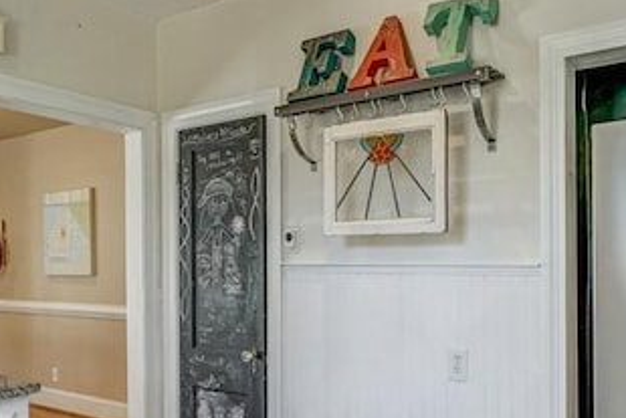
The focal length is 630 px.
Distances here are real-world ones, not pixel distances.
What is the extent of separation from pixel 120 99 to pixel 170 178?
0.44 m

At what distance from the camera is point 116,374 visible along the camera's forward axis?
5.37m

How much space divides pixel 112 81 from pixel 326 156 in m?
1.30

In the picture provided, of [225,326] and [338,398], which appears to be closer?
[338,398]

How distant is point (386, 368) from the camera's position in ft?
8.11

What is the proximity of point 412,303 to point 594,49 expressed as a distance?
1097 mm

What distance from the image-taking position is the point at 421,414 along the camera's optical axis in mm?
2351

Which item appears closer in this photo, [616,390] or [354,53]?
[616,390]

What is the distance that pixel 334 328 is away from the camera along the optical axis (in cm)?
266

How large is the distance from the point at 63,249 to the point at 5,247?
1.07 meters

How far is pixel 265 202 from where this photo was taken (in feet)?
9.76

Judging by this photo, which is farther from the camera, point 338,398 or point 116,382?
point 116,382

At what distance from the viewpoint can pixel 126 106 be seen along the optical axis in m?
3.36

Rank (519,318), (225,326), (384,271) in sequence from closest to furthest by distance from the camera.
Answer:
(519,318), (384,271), (225,326)

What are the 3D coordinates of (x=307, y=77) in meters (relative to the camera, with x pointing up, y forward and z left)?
(0.54, 2.77, 0.01)

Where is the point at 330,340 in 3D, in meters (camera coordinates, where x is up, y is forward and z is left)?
(-0.56, 2.67, -0.08)

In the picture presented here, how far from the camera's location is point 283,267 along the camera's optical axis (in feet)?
9.40

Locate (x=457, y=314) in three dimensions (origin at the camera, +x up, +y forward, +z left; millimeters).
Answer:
(-391, 2282, -540)

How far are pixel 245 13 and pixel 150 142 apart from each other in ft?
2.75

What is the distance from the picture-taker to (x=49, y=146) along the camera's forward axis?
614cm

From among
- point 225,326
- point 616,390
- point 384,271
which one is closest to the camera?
point 616,390

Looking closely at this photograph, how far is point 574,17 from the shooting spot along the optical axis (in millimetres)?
2128

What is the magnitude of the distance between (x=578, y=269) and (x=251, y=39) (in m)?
1.84
